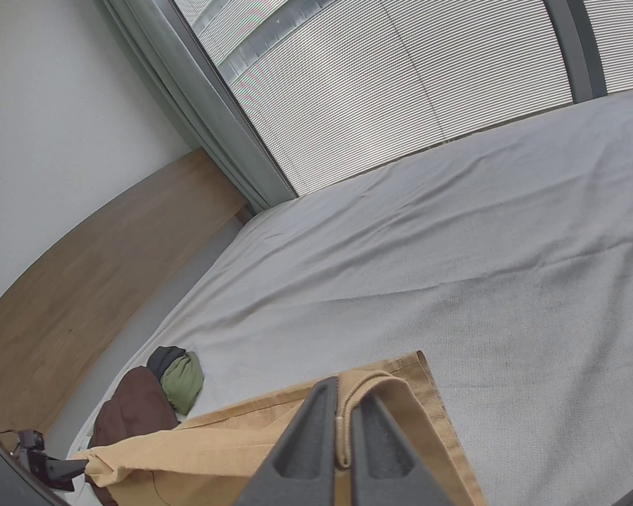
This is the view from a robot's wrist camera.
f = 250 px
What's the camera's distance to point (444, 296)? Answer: approx. 31.1 cm
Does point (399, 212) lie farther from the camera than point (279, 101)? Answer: no
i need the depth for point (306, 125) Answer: approx. 106.8 cm
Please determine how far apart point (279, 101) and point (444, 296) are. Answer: approx. 109.9 cm
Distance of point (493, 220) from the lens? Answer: approx. 36.2 cm
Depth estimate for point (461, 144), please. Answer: approx. 69.5 cm
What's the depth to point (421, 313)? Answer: approx. 31.1 cm
